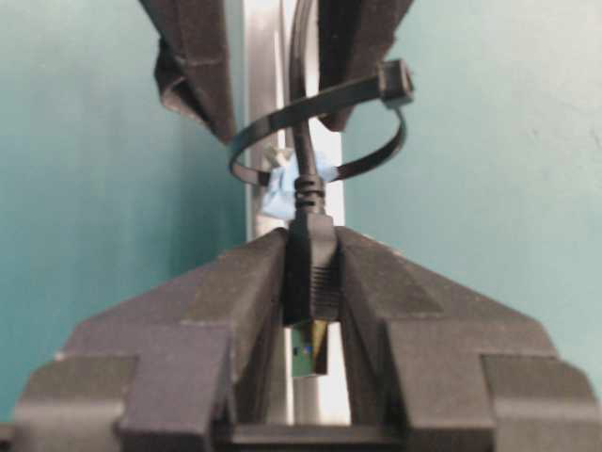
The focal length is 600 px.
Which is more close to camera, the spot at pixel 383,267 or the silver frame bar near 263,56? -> the spot at pixel 383,267
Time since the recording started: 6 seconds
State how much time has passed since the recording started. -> 6 seconds have passed since the recording started.
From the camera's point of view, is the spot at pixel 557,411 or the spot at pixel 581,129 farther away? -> the spot at pixel 581,129
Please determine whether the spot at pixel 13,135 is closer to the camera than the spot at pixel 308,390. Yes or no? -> no
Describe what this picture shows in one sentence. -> Dark gripper fingers surround a black cable with a connector-like end and a looped black strap, in front of a pale vertical bar and a teal background.
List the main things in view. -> Gripper fingers, black cable, looped black strap, pale vertical bar, light blue piece
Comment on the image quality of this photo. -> The image is soft and a little blurry, with low fine detail.
